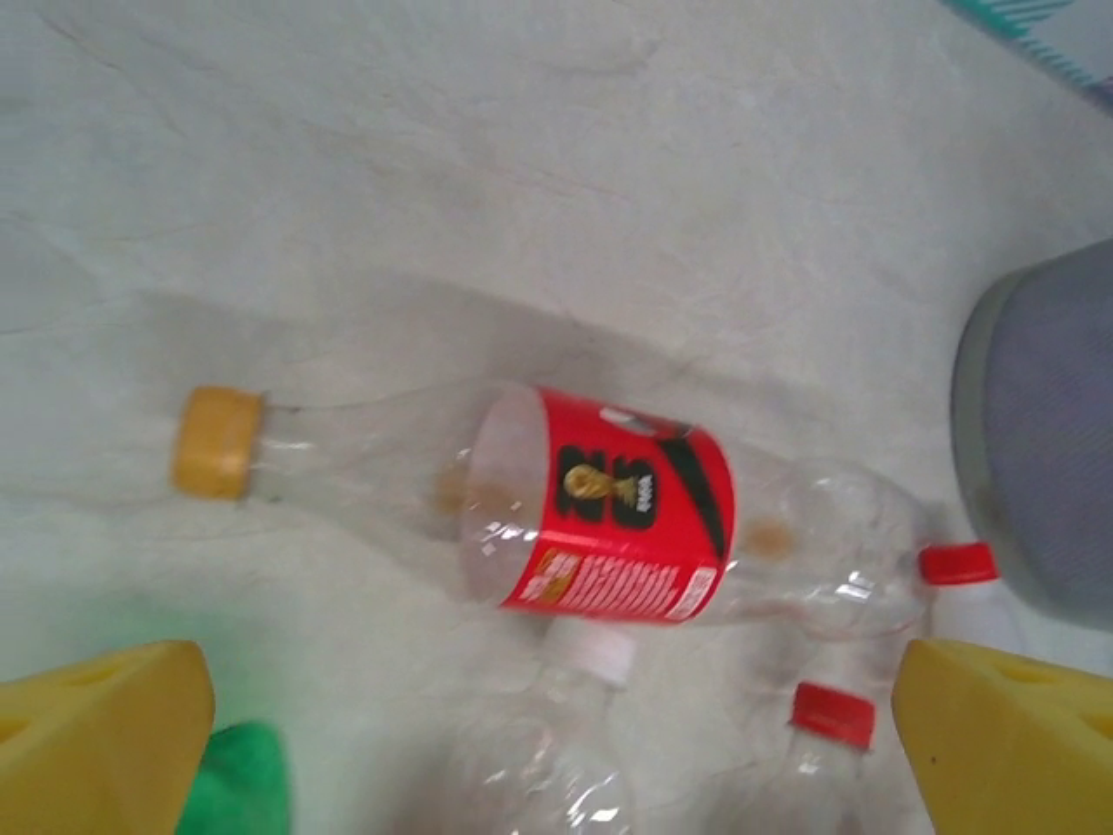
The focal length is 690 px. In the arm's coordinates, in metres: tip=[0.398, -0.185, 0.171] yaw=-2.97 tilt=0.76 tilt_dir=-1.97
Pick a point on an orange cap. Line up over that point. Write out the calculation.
Orange cap: pixel (221, 418)
Going straight down, the gripper lands at: (340, 595)
Gap right in the picture ≈ -0.040 m
Gap up in the picture ≈ 0.049 m
Picture right, in the arm's axes = (cos(yaw), sin(yaw)) = (cos(-2.97), sin(-2.97)) = (-0.985, -0.171)
Picture up, in the arm's axes = (-sin(yaw), cos(yaw)) = (0.171, -0.985)
Move = gap right · picture right + gap up · picture up = -0.040 · (-0.985, -0.171) + 0.049 · (0.171, -0.985) = (0.048, -0.041) m
Target = tip + move = (0.398, -0.185) + (0.048, -0.041) = (0.446, -0.226) m
Length of the move = √(0.048² + (-0.041)²) = 0.063 m
Lined up before moving (within 0.02 m)? 0.063 ≥ 0.02, so no
